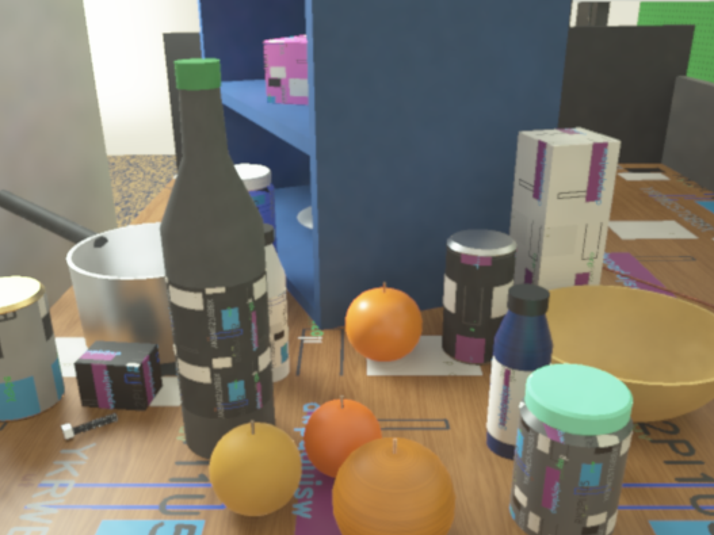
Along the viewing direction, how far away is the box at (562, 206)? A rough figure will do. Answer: The depth is 66 centimeters.
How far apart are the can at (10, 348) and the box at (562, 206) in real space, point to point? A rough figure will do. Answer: Around 51 centimeters.
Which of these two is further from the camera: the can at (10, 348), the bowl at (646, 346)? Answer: The bowl is the more distant one.
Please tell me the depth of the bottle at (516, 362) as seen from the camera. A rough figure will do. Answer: 51 centimeters.
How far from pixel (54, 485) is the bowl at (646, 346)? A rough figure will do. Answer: About 54 centimeters, straight-line.
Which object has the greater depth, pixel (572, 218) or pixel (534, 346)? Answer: Pixel (572, 218) is deeper.
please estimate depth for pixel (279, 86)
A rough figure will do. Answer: Its depth is about 89 centimeters.
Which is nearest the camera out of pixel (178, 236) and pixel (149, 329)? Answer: Pixel (178, 236).
